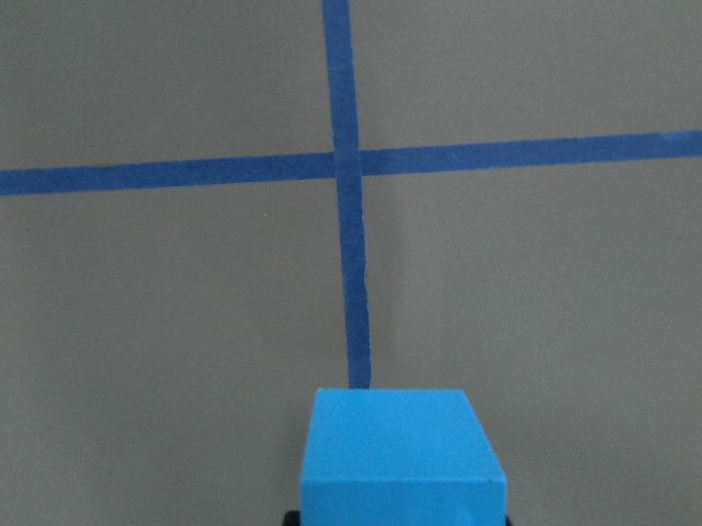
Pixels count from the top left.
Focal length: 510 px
Query: What is the distance between pixel (240, 77) and pixel (645, 458), measured point to point?
A: 2.1 in
B: 4.4 in
C: 1.0 in
D: 9.2 in
Result: D: 9.2 in
Query: What is the distance between pixel (693, 276) and pixel (611, 362), measured point to point?
A: 1.3 in
B: 1.9 in
C: 2.8 in
Result: B: 1.9 in
Query: What is the distance between pixel (550, 338) and pixel (42, 30), measured point to point?
A: 9.2 in
B: 19.9 in
C: 2.0 in
D: 4.2 in
Result: A: 9.2 in
Query: distance from camera to pixel (550, 338)?
A: 15.9 in
B: 4.4 in
C: 30.4 in
D: 8.3 in
Result: D: 8.3 in
Query: Which is nearest the camera out of pixel (240, 77) and pixel (645, 458)?
A: pixel (240, 77)
B: pixel (645, 458)
Result: A: pixel (240, 77)
Query: Range to pixel (611, 362)?
A: 8.4 in
B: 3.9 in
Result: A: 8.4 in
Query: What's the camera depth reading for pixel (693, 276)?
A: 8.1 in
B: 3.8 in
Result: A: 8.1 in
Query: How much more depth does pixel (603, 483) have than pixel (42, 30)?
Result: 1.4 in.
